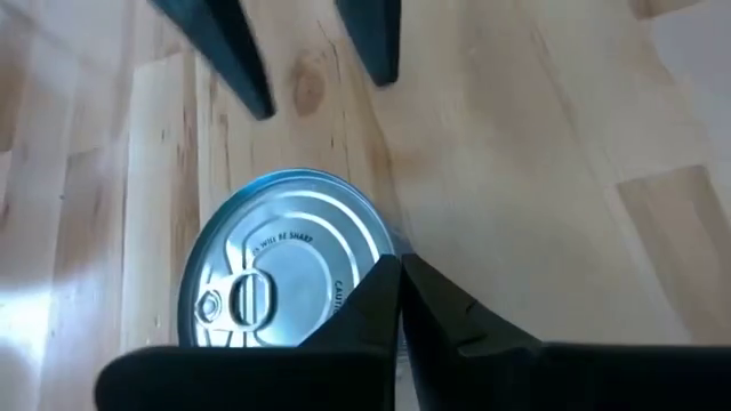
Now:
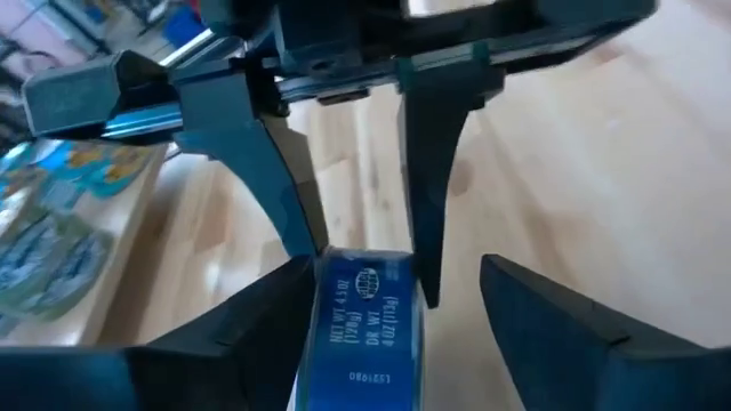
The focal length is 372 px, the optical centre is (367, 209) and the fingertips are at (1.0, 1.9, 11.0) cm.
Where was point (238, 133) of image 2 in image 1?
out of view
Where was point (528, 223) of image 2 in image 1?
[371, 157]
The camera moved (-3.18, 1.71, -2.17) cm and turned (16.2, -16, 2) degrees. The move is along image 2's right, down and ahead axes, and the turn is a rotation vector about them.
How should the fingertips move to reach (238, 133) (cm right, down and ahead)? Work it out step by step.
In image 1: out of view, so can't triangulate
Estimated depth ≈ 10.9 cm
Right of the camera = (x - centre x) * depth / focal length = (238 - 367) * 10.9 / 372 = -3.8 cm
Down from the camera = (y - centre y) * depth / focal length = (133 - 209) * 10.9 / 372 = -2.2 cm
Offset = (right, down, depth) - fingertips = (-3.8, -2.2, 10.9) - (1.0, 1.9, 11.0) = (-4.8, -4.1, -0.1) cm
Is that point where the fingertips would close? no
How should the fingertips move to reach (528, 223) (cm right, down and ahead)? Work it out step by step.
In image 1: (371, 157)
Lens distortion: small
Corrected for the turn = (371, 157) rotated by (-16.2, 16, -2) degrees = (479, 262)
Shift in x = 479 - 528 = -49 px
Pixels from centre = 479 - 367 = 112 px
Depth = (focal length * move right - pixels from centre * move ahead) / shift = (372 * (-3.18) - 112 * (-2.17)) / (-49) = (-1182.96 - (-243.04)) / (-49) = -939.92 / (-49) = 19.2 cm
Right of the camera = (x - centre x) * depth / focal length = (528 - 367) * 19.2 / 372 = 8.3 cm
Down from the camera = (y - centre y) * depth / focal length = (223 - 209) * 19.2 / 372 = 0.7 cm
Offset = (right, down, depth) - fingertips = (8.3, 0.7, 19.2) - (1.0, 1.9, 11.0) = (7.3, -1.2, 8.2) cm
Is that point where the fingertips would close? no
